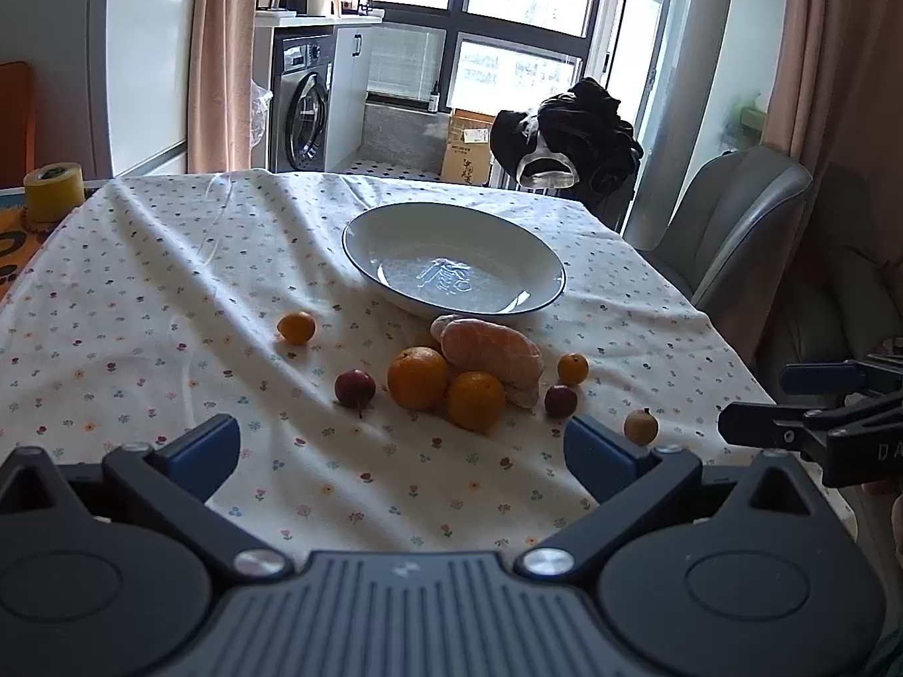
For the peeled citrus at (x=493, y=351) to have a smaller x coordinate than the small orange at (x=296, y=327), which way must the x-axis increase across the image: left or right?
left
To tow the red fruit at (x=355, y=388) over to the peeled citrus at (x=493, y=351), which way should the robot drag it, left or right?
right
